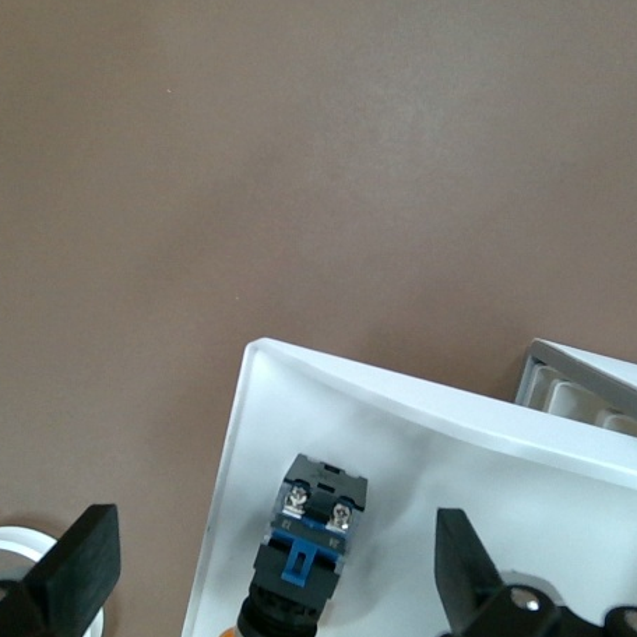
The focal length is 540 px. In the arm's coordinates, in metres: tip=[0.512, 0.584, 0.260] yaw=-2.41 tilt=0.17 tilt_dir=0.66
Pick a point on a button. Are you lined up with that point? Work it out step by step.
Button: pixel (310, 534)
Where the gripper would land: (298, 487)
Gap right in the image ≈ 0.006 m
Gap up in the image ≈ -0.013 m
Image right, in the arm's axes = (cos(yaw), sin(yaw)) = (cos(-2.41), sin(-2.41)) = (-0.744, -0.668)
Image up, in the arm's axes = (-sin(yaw), cos(yaw)) = (0.668, -0.744)
Move = gap right × image right + gap up × image up = 0.006 × (-0.744, -0.668) + (-0.013) × (0.668, -0.744) = (-0.013, 0.006) m
Goal = tip + move = (0.512, 0.584) + (-0.013, 0.006) = (0.499, 0.590) m
Length of the move = √((-0.013)² + 0.006²) = 0.014 m
Lined up (within 0.02 m)? 0.014 < 0.02, so yes
